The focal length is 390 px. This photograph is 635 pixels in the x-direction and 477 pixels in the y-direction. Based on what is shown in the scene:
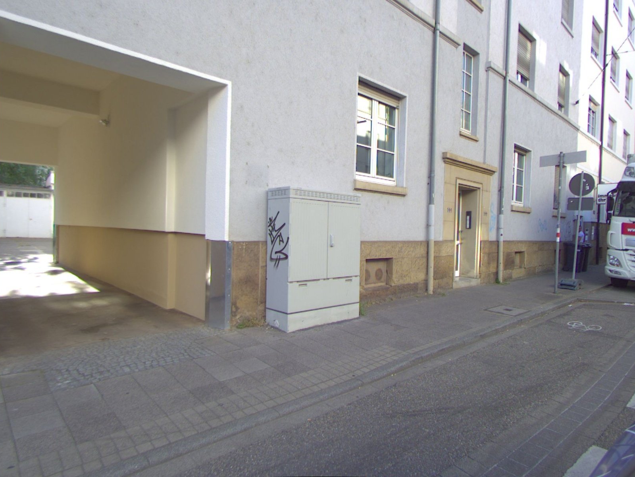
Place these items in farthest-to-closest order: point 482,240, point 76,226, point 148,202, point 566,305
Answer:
point 76,226, point 482,240, point 566,305, point 148,202

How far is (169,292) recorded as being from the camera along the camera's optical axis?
20.9 ft

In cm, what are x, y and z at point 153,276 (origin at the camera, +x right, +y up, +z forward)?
(-280, -61, 680)

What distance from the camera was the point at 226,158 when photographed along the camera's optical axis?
5082mm

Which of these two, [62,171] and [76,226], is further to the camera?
[62,171]

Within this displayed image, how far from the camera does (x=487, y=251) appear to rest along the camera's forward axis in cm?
1018

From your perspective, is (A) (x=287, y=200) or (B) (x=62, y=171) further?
(B) (x=62, y=171)

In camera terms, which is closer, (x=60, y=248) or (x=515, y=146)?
(x=515, y=146)

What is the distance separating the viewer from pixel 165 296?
254 inches

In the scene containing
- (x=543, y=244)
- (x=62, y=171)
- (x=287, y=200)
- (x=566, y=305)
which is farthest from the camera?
(x=543, y=244)

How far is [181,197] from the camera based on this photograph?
607 cm

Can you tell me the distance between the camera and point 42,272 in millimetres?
10008

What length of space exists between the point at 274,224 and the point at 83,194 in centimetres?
724

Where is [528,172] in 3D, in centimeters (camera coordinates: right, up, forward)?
(668, 200, 1235)

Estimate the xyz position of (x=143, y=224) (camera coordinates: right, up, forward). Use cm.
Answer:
(-305, 23, 697)

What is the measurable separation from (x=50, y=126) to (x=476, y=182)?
12.7 meters

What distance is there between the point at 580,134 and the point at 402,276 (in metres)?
12.7

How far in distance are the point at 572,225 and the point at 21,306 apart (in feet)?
56.5

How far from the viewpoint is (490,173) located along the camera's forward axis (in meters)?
10.2

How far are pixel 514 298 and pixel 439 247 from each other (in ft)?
5.81

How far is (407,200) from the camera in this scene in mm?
7792

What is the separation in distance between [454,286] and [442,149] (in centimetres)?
301

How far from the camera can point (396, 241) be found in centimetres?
752
